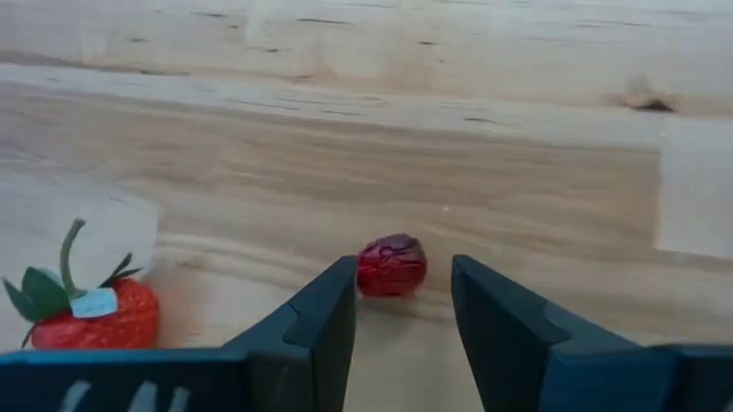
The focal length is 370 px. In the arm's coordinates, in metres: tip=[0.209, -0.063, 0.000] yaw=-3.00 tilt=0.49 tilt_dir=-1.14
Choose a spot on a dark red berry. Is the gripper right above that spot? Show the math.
Dark red berry: at (392, 266)
Spot straight below the gripper: (410, 270)
Error right in the picture ≈ -0.006 m
Error up in the picture ≈ 0.002 m
Picture right, in the arm's axes = (cos(yaw), sin(yaw)) = (cos(-3.00), sin(-3.00)) = (-0.990, -0.141)
Picture up, in the arm's axes = (-sin(yaw), cos(yaw)) = (0.141, -0.990)
Move = error right * picture right + error up * picture up = -0.006 * (-0.990, -0.141) + 0.002 * (0.141, -0.990) = (0.006, -0.001) m
Goal = tip + move = (0.209, -0.063) + (0.006, -0.001) = (0.215, -0.064) m
Length of the move = sqrt(0.006^2 + (-0.001)^2) = 0.006 m
Lined up (within 0.02 m)? 0.006 < 0.02, so yes
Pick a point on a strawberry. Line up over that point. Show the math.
Strawberry: at (86, 315)
Spot straight below the gripper: (410, 270)
Error right in the picture ≈ -0.090 m
Error up in the picture ≈ -0.012 m
Picture right, in the arm's axes = (cos(yaw), sin(yaw)) = (cos(-3.00), sin(-3.00)) = (-0.990, -0.141)
Picture up, in the arm's axes = (-sin(yaw), cos(yaw)) = (0.141, -0.990)
Move = error right * picture right + error up * picture up = -0.090 * (-0.990, -0.141) + (-0.012) * (0.141, -0.990) = (0.087, 0.025) m
Goal = tip + move = (0.209, -0.063) + (0.087, 0.025) = (0.296, -0.038) m
Length of the move = sqrt(0.087^2 + 0.025^2) = 0.091 m
Already lined up (within 0.02 m)? 0.091 >= 0.02, so no
